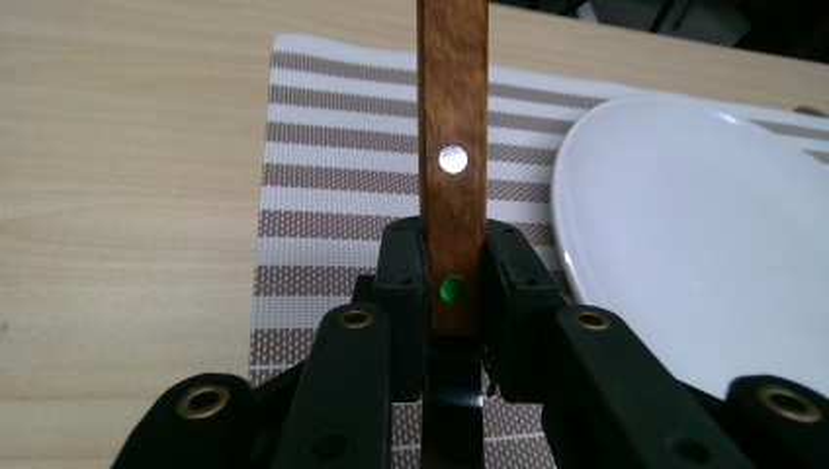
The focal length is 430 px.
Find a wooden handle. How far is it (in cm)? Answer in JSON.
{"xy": [452, 20], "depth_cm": 8.4}
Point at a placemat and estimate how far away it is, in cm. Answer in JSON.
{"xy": [341, 141], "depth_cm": 18.3}
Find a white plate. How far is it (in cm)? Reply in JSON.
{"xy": [693, 200], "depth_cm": 21.0}
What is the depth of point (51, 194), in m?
0.141
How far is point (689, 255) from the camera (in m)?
0.190
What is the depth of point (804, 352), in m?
0.176
